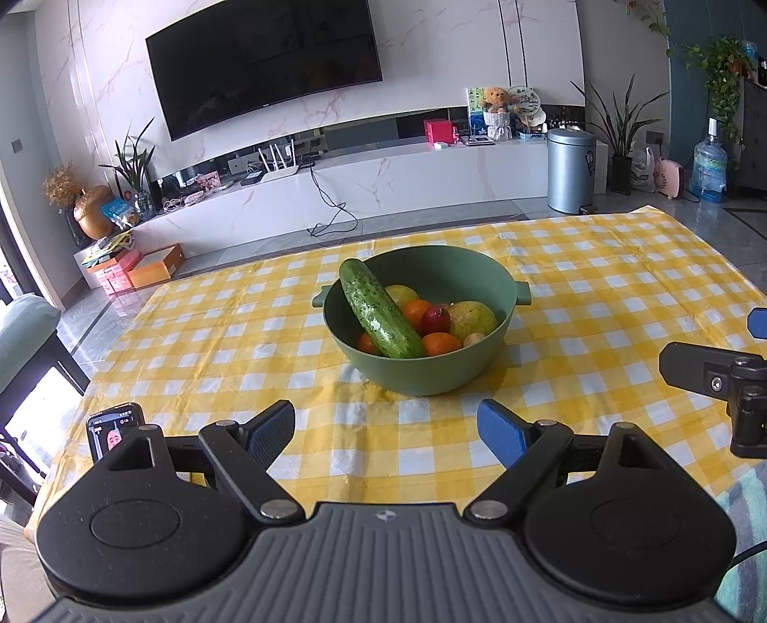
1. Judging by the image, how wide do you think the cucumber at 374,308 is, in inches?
1.4 inches
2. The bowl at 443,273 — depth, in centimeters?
43.4 centimeters
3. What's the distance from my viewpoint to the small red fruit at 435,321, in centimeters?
34.0 centimeters
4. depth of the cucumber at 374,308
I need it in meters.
0.320 meters
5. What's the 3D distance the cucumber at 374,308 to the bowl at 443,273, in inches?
5.8 inches
